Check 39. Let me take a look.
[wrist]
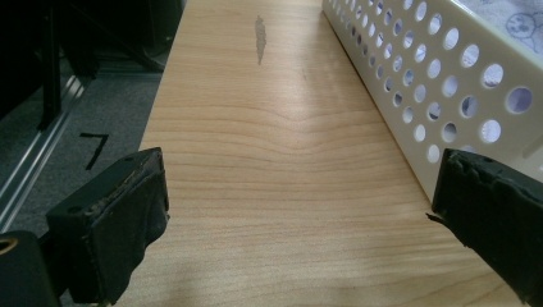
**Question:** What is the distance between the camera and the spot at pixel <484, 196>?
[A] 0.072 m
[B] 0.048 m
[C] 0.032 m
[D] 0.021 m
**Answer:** A

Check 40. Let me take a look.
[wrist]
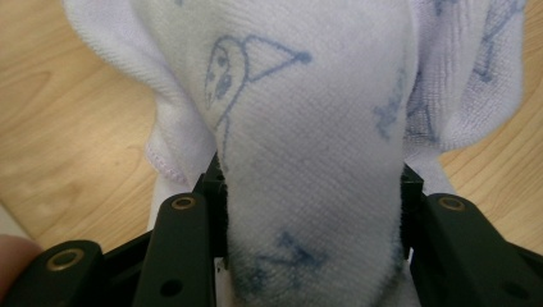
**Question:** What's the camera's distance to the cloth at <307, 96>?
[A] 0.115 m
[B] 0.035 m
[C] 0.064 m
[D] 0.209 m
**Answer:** C

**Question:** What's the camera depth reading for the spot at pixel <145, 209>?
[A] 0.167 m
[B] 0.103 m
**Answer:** A

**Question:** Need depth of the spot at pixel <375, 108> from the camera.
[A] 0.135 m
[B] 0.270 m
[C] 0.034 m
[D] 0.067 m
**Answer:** D

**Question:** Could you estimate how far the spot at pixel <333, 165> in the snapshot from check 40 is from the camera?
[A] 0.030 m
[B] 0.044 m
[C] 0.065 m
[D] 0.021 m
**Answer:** C

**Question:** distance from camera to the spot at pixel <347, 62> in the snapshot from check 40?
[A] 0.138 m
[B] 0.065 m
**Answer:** B

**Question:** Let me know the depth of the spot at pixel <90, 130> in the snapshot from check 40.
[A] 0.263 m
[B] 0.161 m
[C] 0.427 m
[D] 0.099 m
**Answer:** B

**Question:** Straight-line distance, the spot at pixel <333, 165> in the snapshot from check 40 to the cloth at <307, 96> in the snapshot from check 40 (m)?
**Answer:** 0.017 m

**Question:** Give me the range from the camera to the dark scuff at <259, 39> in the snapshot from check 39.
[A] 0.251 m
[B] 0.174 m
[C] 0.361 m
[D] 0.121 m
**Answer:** A

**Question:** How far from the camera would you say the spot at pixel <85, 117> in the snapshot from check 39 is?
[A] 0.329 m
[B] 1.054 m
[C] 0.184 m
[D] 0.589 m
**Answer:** B

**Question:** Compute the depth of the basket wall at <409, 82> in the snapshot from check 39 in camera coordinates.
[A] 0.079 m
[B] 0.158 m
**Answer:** B

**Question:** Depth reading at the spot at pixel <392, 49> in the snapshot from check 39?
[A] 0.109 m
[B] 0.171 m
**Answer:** B

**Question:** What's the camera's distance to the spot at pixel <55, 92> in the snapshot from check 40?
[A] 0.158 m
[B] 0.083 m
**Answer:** A

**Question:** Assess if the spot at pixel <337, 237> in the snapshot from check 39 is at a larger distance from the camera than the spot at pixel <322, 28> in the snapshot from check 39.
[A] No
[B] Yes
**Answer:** A

